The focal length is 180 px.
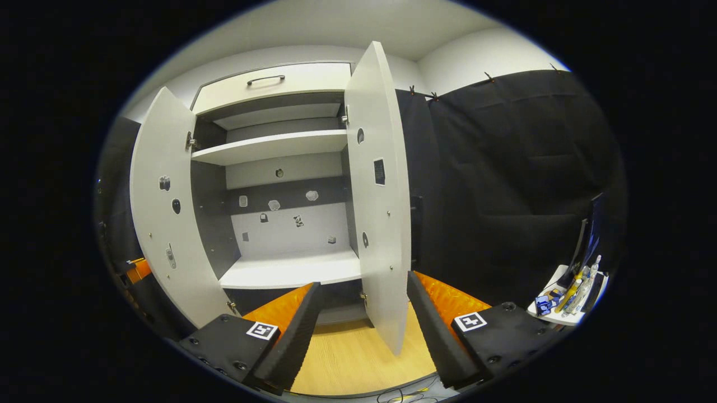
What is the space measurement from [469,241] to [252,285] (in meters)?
1.254

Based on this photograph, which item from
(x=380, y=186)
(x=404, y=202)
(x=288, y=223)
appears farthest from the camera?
(x=288, y=223)

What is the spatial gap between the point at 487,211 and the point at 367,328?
1.009 meters

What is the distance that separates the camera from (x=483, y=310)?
0.205 ft

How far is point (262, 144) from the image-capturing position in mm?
421

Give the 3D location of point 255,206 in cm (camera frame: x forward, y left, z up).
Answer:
(67.0, 43.9, -0.2)

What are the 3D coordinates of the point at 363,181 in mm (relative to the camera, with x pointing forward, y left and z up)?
(369, -7, 58)

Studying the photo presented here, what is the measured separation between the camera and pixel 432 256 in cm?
120.8

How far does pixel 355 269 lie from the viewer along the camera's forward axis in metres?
0.557

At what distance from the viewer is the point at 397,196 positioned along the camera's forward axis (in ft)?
0.739

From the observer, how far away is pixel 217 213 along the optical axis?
0.507 m

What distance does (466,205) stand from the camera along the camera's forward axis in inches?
41.78

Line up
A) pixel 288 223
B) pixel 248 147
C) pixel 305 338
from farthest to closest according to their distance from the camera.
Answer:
1. pixel 288 223
2. pixel 248 147
3. pixel 305 338

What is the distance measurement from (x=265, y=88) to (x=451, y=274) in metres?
1.625

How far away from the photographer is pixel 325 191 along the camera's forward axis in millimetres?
761

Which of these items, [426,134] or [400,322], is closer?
[400,322]

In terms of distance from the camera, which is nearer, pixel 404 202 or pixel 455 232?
pixel 404 202

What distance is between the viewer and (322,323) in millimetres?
590

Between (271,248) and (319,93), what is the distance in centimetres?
70.9

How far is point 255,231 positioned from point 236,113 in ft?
1.779

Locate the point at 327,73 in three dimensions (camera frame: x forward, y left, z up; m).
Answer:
(0.398, 0.097, 0.459)

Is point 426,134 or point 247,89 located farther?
point 426,134

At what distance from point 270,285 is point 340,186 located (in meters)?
0.529
